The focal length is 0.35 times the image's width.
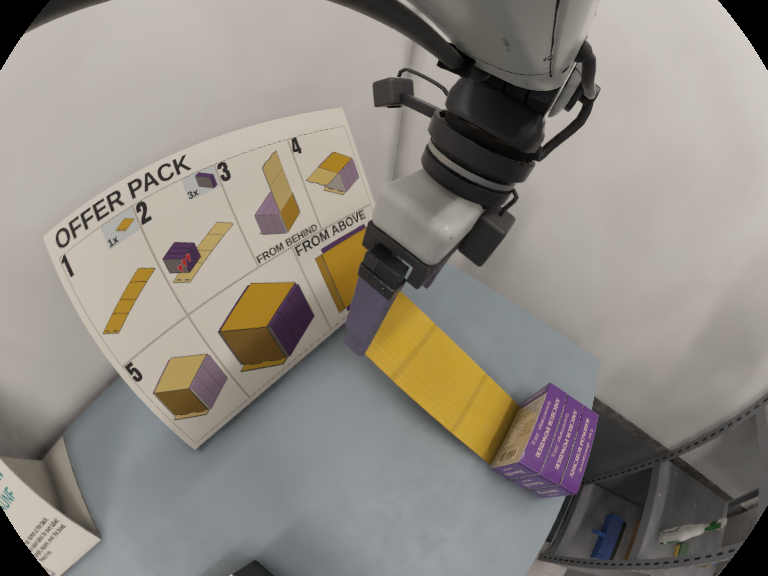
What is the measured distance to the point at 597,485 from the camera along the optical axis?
2.474ft

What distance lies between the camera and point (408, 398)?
32.9 cm

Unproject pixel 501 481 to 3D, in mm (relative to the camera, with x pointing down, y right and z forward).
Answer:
(247, 150, 253)

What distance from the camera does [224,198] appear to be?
244 mm

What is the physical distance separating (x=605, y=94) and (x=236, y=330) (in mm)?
672

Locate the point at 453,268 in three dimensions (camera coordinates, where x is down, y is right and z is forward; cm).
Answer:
(-3.8, 13.7, 51.1)

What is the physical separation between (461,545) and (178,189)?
0.503 metres

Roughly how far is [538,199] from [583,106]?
43.6cm

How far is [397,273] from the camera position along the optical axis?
0.147 meters

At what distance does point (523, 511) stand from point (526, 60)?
41.4 cm

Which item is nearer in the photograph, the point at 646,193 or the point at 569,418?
the point at 569,418

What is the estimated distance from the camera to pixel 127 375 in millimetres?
176

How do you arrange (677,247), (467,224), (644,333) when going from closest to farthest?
1. (467,224)
2. (677,247)
3. (644,333)

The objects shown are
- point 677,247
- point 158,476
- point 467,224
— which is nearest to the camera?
point 467,224

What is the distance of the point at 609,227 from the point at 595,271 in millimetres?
107

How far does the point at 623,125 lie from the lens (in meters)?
0.264

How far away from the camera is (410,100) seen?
15.3 centimetres

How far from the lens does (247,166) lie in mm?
256

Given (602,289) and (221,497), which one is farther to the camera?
(602,289)

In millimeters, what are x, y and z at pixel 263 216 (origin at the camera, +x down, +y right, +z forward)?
(-84, -141, 282)

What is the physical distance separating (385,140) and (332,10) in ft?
1.090

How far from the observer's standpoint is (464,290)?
47.3cm

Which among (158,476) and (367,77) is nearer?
(158,476)
